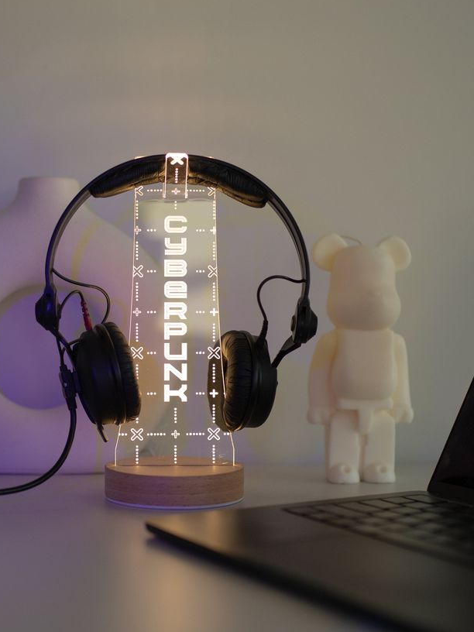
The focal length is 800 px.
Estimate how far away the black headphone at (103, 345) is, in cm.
77.8
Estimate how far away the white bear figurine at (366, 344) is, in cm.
93.6
